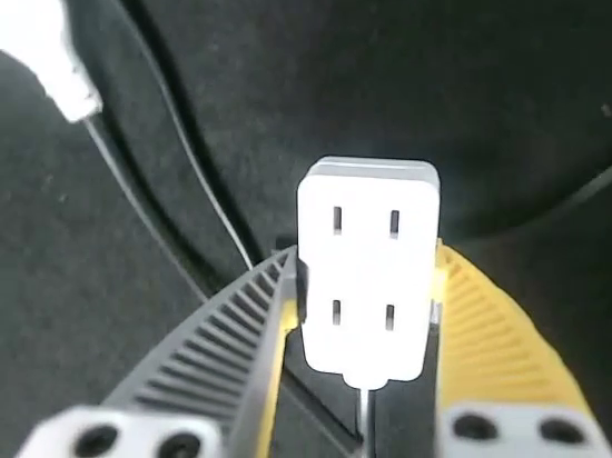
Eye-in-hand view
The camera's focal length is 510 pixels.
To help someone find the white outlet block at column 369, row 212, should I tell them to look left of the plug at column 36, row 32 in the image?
no
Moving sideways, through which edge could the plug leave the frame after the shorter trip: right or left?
left
